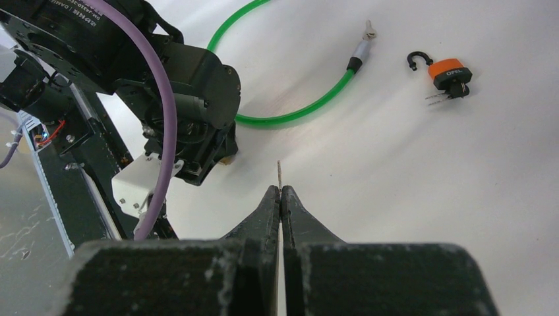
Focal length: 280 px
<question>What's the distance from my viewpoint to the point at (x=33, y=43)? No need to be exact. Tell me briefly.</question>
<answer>Close to 189 mm.</answer>
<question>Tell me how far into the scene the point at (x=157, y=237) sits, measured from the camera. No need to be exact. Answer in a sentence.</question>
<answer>The depth is 413 mm.</answer>
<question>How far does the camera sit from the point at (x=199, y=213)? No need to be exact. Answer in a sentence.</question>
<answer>It's 416 mm away.</answer>
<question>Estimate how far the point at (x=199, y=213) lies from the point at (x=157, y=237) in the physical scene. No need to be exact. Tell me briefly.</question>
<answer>Looks like 70 mm.</answer>
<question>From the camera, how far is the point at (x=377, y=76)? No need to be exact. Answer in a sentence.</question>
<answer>It's 449 mm away.</answer>
